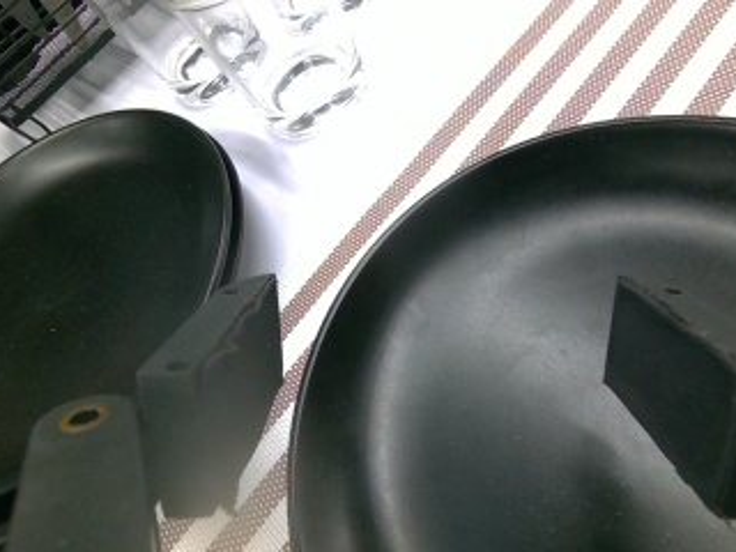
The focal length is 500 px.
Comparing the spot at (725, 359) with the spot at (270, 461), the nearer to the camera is the spot at (725, 359).
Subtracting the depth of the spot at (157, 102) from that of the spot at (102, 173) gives -6 centimetres.
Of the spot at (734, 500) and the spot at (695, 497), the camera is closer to the spot at (734, 500).
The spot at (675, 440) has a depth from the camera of 8 centimetres.
